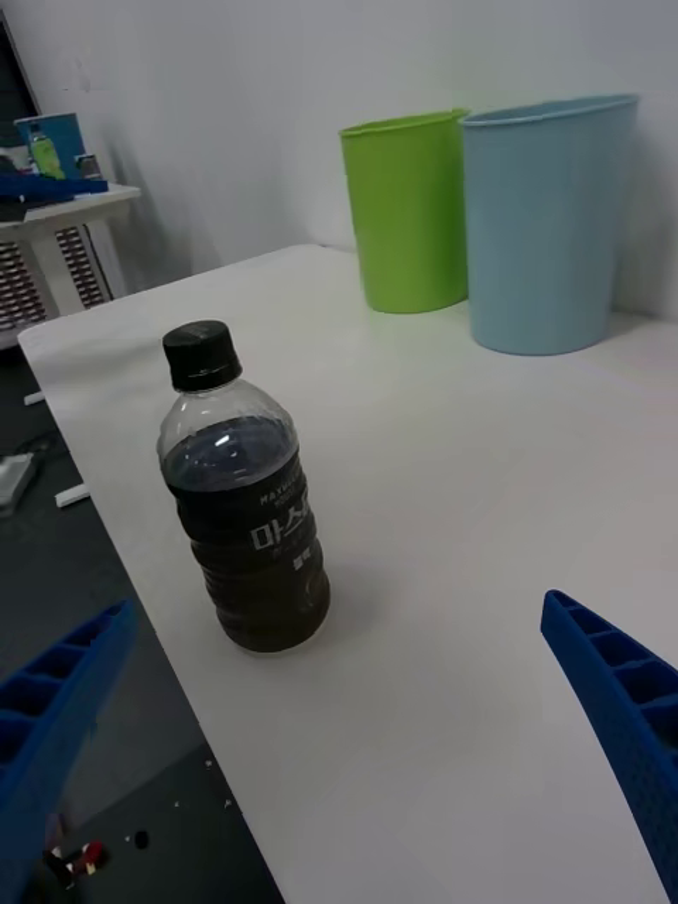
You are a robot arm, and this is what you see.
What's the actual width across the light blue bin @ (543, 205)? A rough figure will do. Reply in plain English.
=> 6in wide.
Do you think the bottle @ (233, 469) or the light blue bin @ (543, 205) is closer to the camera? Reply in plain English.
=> The bottle is nearer.
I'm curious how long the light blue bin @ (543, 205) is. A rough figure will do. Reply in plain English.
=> Probably 10in.
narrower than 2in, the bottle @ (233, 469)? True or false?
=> false
